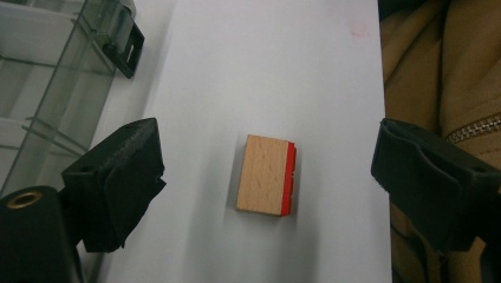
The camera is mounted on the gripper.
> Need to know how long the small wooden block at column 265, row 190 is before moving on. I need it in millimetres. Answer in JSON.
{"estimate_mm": 34}
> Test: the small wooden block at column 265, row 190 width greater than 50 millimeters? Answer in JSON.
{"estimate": false}
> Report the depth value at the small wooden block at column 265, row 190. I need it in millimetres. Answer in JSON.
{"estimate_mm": 114}
